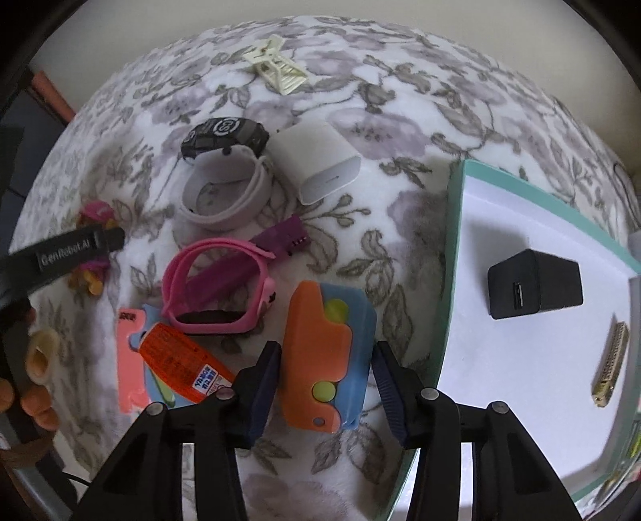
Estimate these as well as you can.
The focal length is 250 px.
Input: Tell which is farther away: the spot at pixel (418, 410) or the spot at pixel (439, 143).
Output: spot at pixel (439, 143)
Input: How far away does the spot at pixel (218, 413) sit from the point where this was shot? Give it in millimeters. Just the number.
Output: 65
Input: From where this photo was taken, how far away is the spot at pixel (337, 190)? Give it in millimeters. Just the number.
Output: 144
Input: what depth is the spot at pixel (445, 258) at
Give it in millimeters. Just the number.
Output: 132
Input: How far do you reckon the spot at pixel (218, 413) is from the spot at pixel (337, 190)? Give it in millimeters. Just the number.
Output: 132
Input: Say the depth of the spot at pixel (300, 254). Give it in millimeters. Just the number.
Output: 137
Input: distance from camera to the spot at pixel (488, 341)? Give it in millimeters. Just the number.
Output: 117
